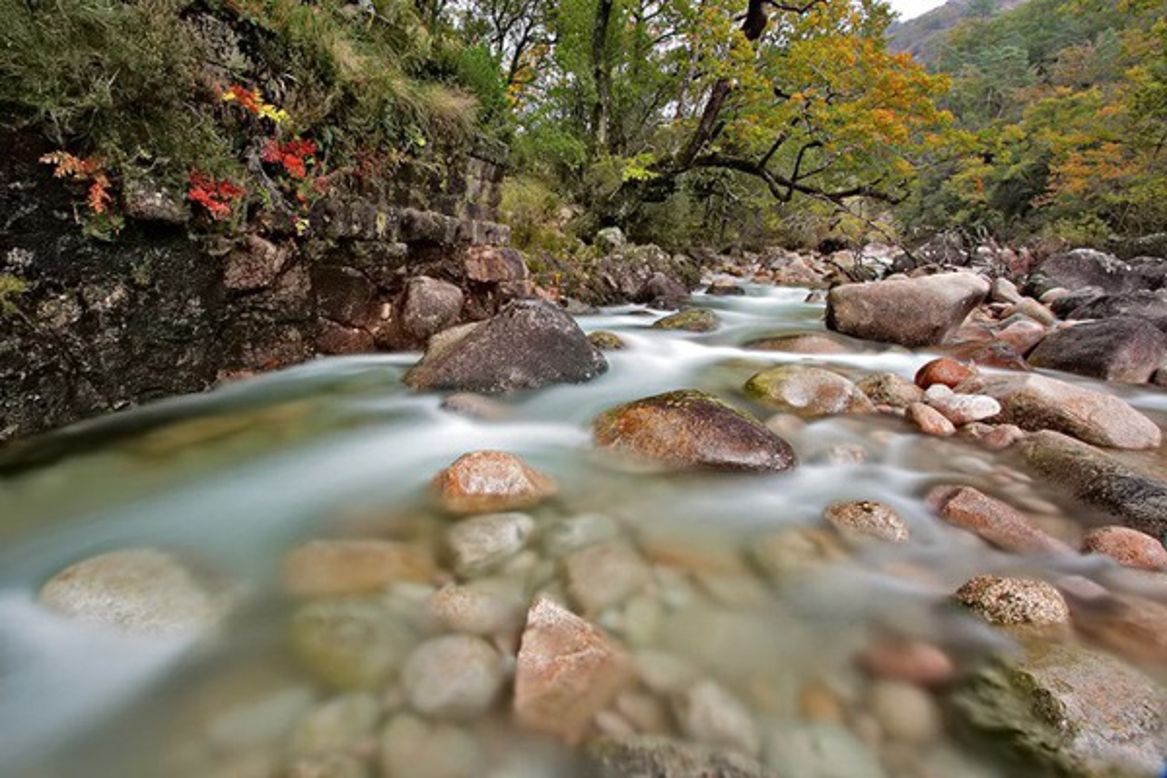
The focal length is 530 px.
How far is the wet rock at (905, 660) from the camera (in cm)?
176.8
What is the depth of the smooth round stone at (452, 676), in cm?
160.9
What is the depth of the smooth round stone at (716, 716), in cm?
153.5
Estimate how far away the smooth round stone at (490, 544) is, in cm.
231.1
